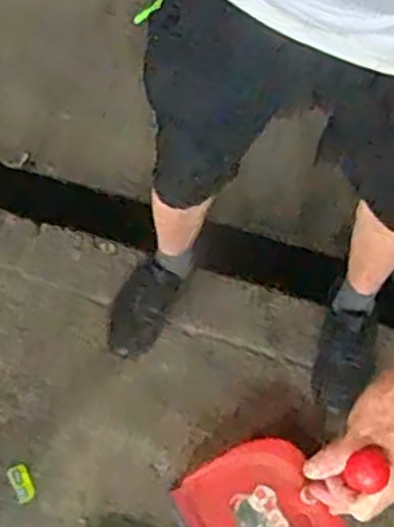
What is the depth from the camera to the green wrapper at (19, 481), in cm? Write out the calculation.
Opposite edges: (13, 464), (31, 501)
True size across the view ~ 7.2 cm
Size in the image = sqrt((31 - 13)**2 + (501 - 464)**2) = 41 px
Focal length ~ 750 px
Depth = focal length * true size / size in the image = 750 * 7.2 / 41 = 131.7 cm
